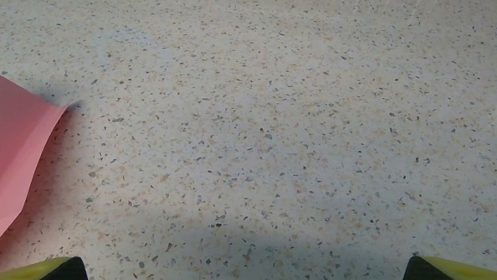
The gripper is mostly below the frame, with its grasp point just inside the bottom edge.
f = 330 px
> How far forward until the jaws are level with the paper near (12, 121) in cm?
11.2 cm.
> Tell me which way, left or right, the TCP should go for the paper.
Left.
